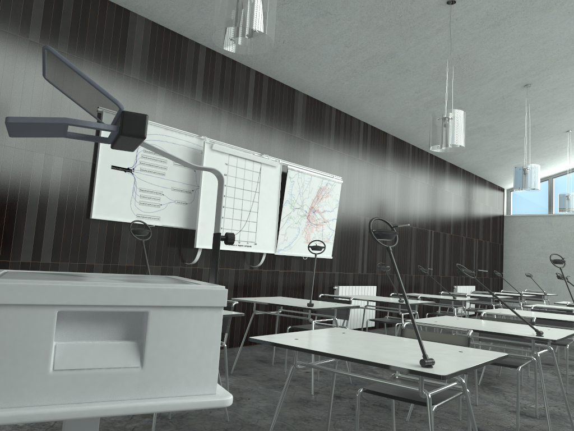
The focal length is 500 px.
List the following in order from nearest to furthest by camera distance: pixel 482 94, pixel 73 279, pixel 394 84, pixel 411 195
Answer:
pixel 73 279 → pixel 394 84 → pixel 482 94 → pixel 411 195

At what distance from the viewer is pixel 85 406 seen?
105 cm

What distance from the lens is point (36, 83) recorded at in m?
4.00

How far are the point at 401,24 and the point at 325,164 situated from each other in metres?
2.13

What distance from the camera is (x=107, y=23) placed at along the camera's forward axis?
4.53 m

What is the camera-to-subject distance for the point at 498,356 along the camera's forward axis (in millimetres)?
2082

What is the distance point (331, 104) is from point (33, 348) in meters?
6.48

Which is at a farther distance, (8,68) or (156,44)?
(156,44)

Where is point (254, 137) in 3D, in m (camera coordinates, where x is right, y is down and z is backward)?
(-0.38, -0.92, -5.92)

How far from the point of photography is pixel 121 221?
4473mm

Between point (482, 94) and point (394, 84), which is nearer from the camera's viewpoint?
point (394, 84)

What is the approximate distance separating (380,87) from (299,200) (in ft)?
6.70

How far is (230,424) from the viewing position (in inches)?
120

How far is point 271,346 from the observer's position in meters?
5.84

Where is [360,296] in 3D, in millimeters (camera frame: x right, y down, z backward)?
(833, 916, -5619)

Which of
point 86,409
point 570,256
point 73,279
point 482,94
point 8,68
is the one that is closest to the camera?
point 86,409

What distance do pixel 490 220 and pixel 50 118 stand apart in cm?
1243

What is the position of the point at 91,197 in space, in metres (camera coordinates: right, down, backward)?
(-1.70, -0.16, -4.32)

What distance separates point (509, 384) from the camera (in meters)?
4.56

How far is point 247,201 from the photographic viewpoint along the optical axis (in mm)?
5465

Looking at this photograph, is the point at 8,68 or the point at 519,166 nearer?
the point at 8,68

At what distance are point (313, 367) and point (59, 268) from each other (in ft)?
9.09

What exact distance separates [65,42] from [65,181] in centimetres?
118
